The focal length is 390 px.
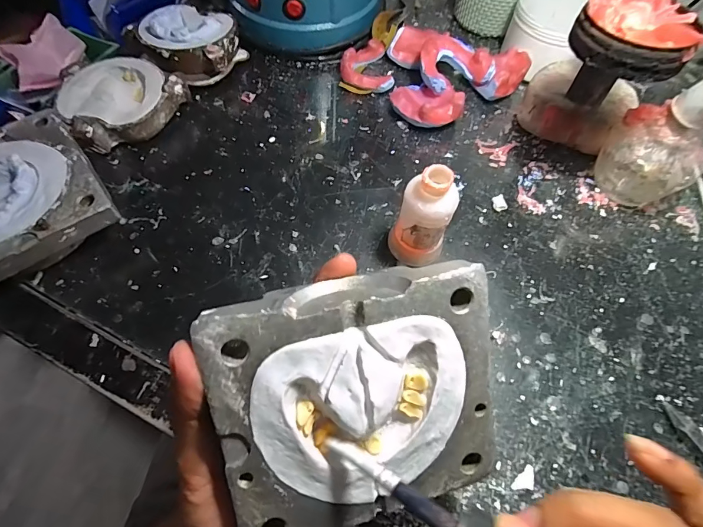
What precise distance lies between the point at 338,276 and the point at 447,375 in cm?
6.8

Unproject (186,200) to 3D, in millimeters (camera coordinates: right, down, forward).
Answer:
(-143, -55, 335)

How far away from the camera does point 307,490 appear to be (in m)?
0.173

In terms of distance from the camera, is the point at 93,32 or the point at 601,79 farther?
the point at 93,32

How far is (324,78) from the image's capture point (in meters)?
0.417

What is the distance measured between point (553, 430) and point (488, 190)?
0.203m

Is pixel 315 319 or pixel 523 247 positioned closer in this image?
pixel 315 319

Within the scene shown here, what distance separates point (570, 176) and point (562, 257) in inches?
3.65

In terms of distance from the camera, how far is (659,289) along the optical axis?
0.313m

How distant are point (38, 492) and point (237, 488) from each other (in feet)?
3.618

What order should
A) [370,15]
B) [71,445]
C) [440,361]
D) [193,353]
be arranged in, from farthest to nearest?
[71,445], [370,15], [440,361], [193,353]

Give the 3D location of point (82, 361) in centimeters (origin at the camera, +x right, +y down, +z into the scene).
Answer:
(-18.6, 6.8, 26.8)

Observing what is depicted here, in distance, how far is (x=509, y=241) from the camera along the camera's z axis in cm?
32.9

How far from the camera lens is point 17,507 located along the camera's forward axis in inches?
34.96

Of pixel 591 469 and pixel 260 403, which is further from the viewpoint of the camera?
pixel 591 469

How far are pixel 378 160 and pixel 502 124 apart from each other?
5.48 inches

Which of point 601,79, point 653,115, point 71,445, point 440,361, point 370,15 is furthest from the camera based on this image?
point 71,445

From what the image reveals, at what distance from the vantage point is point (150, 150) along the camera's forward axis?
36.1 cm

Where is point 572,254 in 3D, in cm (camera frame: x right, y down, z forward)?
(18.6, -0.7, 32.5)

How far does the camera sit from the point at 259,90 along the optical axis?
40.2 cm

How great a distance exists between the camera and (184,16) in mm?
410

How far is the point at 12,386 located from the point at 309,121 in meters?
1.193

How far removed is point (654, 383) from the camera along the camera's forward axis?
27.6 cm
